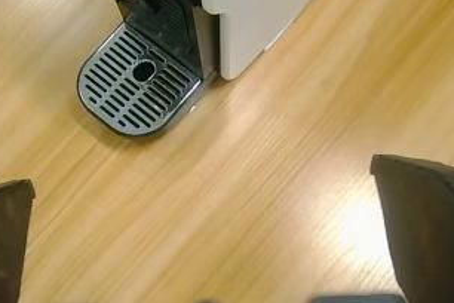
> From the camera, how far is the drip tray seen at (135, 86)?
Somewhere near 0.346 m.
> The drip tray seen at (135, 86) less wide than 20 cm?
yes
